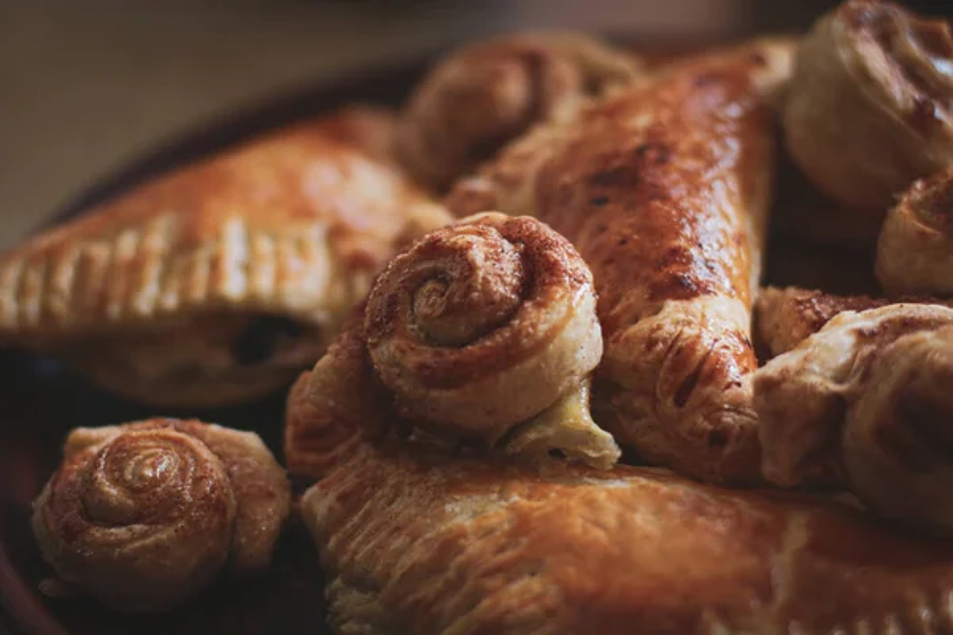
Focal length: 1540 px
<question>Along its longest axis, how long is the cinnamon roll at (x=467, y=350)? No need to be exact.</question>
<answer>Roughly 6 centimetres.</answer>
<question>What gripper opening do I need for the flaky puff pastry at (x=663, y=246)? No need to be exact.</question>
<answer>6 centimetres, roughly.</answer>
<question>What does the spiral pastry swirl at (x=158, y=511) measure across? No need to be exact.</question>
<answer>My estimate is 5 centimetres.</answer>
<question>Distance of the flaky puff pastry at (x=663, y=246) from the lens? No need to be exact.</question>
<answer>About 30 centimetres from the camera.</answer>
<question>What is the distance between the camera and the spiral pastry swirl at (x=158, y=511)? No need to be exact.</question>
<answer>28 centimetres from the camera.</answer>
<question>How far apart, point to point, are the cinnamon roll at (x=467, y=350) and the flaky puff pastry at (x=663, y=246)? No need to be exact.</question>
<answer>My estimate is 6 centimetres.</answer>
